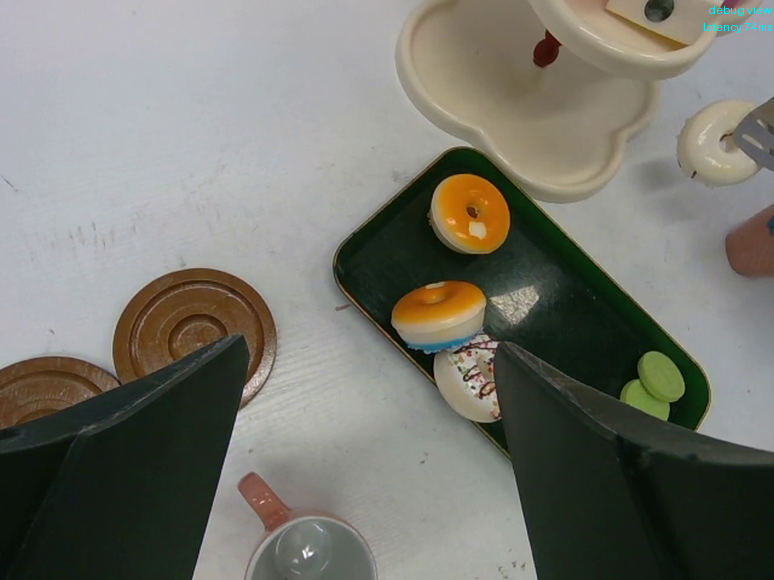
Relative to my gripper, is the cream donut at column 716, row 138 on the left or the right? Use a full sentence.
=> Compared with the jaws, the cream donut at column 716, row 138 is off to the right.
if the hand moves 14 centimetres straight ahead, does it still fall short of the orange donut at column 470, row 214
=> yes
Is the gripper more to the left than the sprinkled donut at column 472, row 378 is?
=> yes
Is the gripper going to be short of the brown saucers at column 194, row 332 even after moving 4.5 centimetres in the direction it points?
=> yes
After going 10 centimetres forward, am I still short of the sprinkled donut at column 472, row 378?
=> no
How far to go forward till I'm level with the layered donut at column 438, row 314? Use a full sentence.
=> To be level with the layered donut at column 438, row 314, the gripper must still advance 11.5 centimetres.
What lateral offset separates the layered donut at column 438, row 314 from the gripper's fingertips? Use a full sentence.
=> In the left-right direction, the layered donut at column 438, row 314 is displaced from the claw by 4.0 centimetres to the right.
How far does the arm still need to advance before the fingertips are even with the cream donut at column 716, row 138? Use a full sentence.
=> The forward distance from the fingertips along the tool axis to the cream donut at column 716, row 138 is 26.8 centimetres.
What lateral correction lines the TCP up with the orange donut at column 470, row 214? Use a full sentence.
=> In the left-right direction, the orange donut at column 470, row 214 is displaced from the claw by 7.2 centimetres to the right.
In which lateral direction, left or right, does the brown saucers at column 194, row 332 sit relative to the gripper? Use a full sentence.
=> Measured against the claw, the brown saucers at column 194, row 332 lie left.
